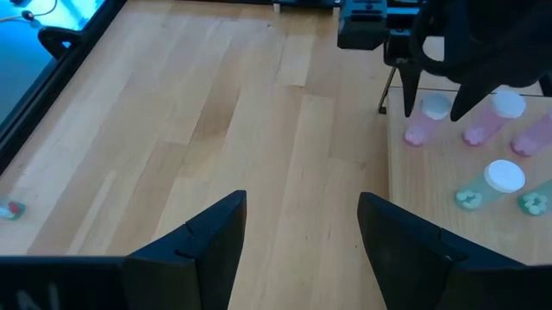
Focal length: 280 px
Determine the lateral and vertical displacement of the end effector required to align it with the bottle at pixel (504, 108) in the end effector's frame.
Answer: Right by 0.194 metres and up by 0.012 metres
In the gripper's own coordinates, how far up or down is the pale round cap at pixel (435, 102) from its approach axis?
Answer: Up by 0.015 metres
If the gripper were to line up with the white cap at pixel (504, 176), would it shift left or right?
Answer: Right
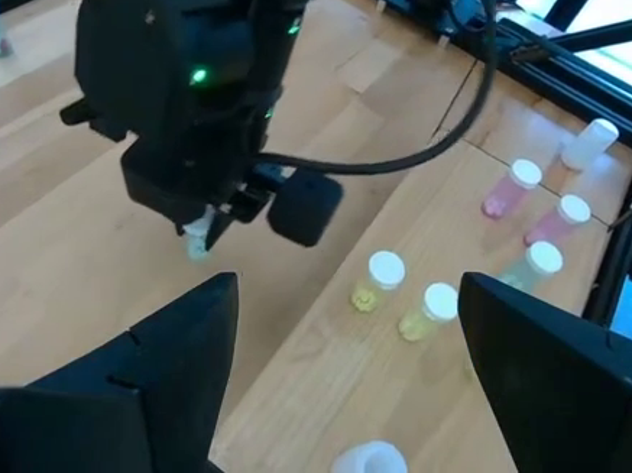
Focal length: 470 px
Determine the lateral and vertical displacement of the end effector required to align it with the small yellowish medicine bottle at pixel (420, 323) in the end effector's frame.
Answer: Right by 0.075 metres and down by 0.136 metres
